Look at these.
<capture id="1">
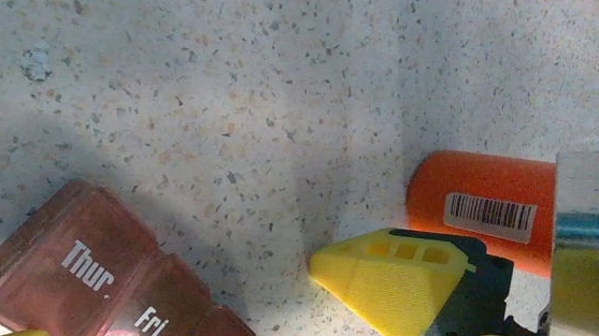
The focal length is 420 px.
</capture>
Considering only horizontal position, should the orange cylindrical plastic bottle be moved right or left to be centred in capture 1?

left

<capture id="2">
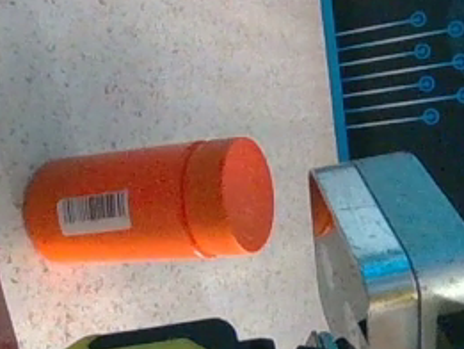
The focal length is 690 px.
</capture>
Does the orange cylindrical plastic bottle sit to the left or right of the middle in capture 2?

left

